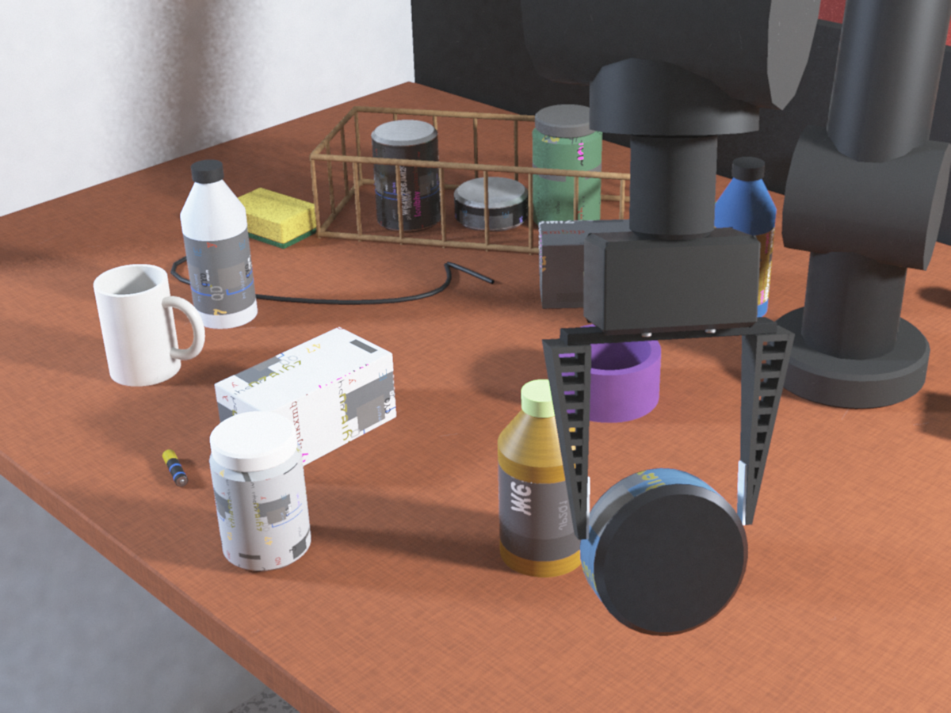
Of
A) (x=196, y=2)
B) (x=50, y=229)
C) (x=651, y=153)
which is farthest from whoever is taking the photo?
(x=196, y=2)

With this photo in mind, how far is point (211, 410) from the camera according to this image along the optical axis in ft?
3.94

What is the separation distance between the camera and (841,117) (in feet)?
3.64

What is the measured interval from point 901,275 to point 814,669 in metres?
0.40

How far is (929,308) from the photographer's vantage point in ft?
4.38

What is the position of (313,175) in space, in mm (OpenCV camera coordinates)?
(-178, -199, 1477)

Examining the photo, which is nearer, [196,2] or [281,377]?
[281,377]

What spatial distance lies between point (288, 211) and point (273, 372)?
1.368 ft

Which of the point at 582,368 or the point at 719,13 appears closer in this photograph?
the point at 719,13

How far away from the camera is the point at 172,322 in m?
1.24

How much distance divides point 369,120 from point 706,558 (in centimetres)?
125.4

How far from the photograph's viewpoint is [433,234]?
4.974 feet

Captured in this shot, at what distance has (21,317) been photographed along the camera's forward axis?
1367 millimetres

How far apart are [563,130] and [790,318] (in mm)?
348

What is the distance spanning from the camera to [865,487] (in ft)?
3.52

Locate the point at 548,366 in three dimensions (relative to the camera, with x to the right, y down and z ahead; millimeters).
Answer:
(37, 5, 683)

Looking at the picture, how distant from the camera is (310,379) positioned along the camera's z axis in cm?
111.5

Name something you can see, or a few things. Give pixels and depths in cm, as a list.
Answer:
- can (664, 551): 69.8 cm
- mug (143, 325): 121.3 cm
